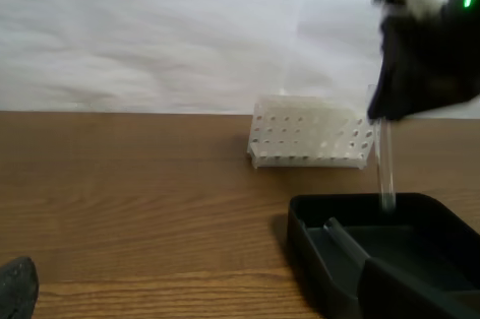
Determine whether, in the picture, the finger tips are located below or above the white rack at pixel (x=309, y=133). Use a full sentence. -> The finger tips appear below the white rack at pixel (x=309, y=133) in the picture.
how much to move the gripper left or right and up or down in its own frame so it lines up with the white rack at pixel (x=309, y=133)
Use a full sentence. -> The sideways and vertical offset from the gripper's axis to the white rack at pixel (x=309, y=133) is 15.6 centimetres to the right and 10.9 centimetres down.
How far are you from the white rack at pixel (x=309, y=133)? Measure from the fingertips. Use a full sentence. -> The distance from the fingertips to the white rack at pixel (x=309, y=133) is 42.6 centimetres.
